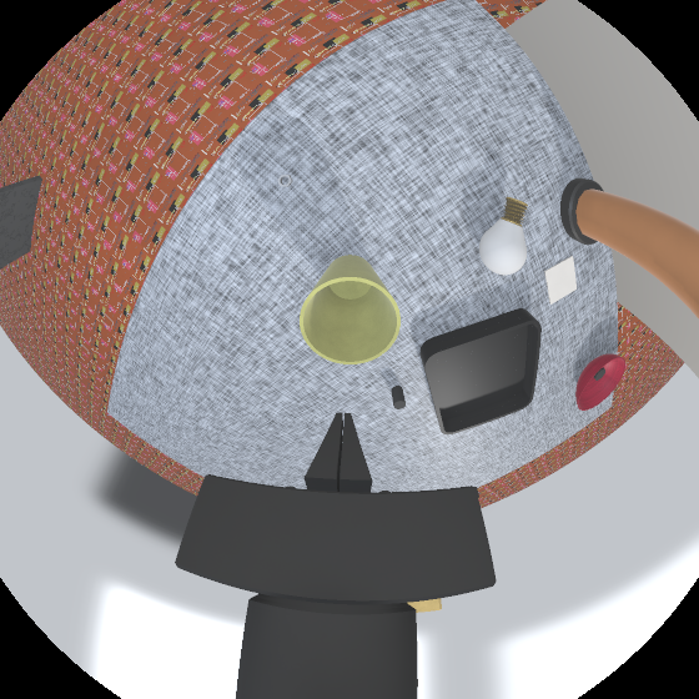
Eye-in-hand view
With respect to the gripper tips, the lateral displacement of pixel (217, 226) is 15.1 cm to the left.
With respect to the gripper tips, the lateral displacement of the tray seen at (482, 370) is 20.1 cm to the right.
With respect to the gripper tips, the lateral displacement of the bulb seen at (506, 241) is 15.2 cm to the right.
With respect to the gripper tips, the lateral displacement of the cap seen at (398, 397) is 6.8 cm to the right.
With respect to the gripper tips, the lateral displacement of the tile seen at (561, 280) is 29.3 cm to the right.
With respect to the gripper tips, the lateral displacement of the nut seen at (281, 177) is 7.0 cm to the left.
